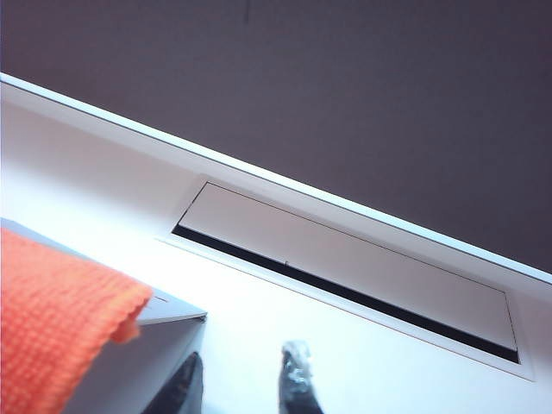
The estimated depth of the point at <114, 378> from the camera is 27 centimetres.
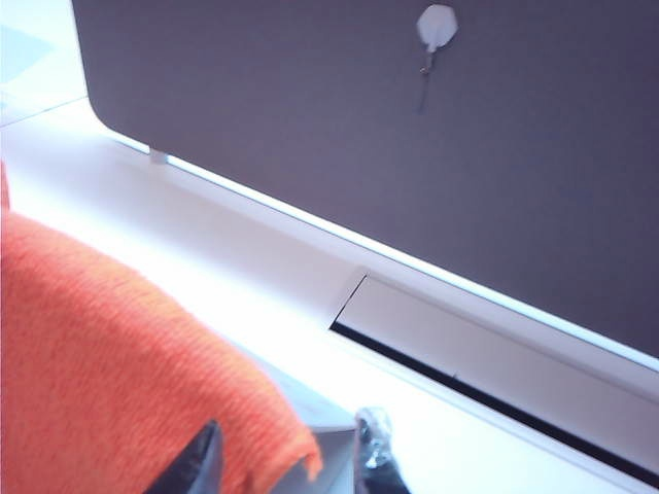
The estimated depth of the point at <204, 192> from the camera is 58 centimetres.
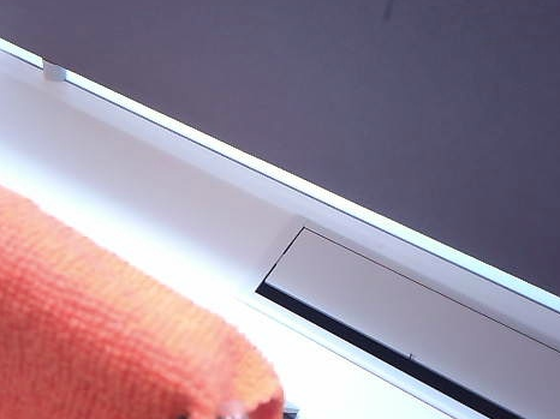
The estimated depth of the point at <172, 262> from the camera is 41 centimetres.
